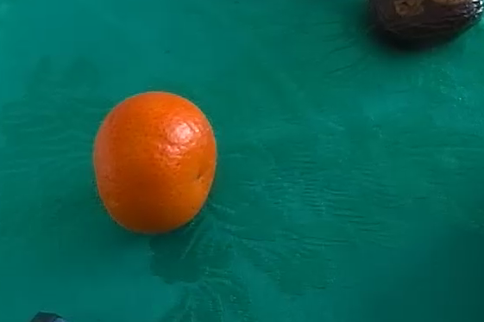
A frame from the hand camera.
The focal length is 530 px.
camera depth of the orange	0.114 meters
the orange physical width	0.029 meters
